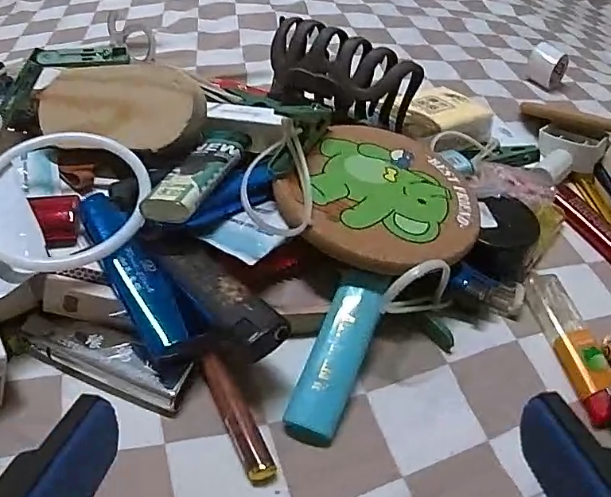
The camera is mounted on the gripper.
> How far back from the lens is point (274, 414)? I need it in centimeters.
18 centimeters, roughly.
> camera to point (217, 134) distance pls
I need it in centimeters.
Roughly 25 centimeters.
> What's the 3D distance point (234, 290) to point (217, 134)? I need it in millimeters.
About 105 millimeters, straight-line.
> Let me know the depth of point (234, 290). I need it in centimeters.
About 18 centimeters from the camera.
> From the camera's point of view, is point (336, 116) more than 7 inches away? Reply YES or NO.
YES
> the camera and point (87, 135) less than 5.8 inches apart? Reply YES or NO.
NO
